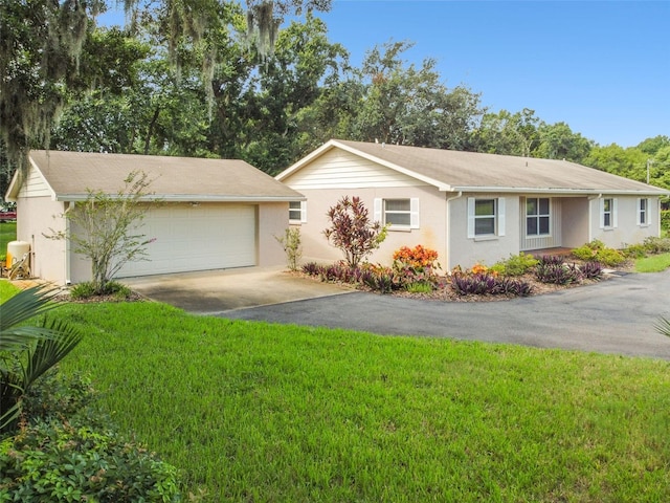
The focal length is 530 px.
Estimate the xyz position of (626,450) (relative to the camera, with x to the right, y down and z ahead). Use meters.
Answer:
(2.26, 1.54, 4.07)

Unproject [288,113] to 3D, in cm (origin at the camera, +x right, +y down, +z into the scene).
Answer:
(-268, -793, 3028)

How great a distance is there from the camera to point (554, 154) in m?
48.5

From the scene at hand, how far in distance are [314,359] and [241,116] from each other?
82.5ft

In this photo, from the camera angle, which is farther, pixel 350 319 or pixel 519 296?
pixel 519 296

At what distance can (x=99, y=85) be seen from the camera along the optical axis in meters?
10.7

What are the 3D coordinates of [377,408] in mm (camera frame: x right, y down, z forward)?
(392, 1448, 4863)

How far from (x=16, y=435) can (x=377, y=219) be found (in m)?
14.3

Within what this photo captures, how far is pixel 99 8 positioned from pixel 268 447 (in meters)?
7.85

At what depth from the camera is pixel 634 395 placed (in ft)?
17.2

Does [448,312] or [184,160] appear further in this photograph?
[184,160]

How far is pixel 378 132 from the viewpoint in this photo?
3819cm

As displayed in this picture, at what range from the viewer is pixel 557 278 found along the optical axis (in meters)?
13.7

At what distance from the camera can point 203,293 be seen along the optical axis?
39.5 ft

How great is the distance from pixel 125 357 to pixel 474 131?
36177mm

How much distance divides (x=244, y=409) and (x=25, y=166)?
841cm

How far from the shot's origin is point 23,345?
2.53m

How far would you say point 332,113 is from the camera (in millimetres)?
35062

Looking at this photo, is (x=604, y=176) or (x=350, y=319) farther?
(x=604, y=176)

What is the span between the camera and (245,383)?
18.2 feet

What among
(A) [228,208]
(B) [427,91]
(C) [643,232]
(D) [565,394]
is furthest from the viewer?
(B) [427,91]

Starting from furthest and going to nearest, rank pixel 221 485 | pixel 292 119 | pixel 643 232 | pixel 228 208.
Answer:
1. pixel 292 119
2. pixel 643 232
3. pixel 228 208
4. pixel 221 485

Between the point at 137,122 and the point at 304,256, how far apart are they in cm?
1153
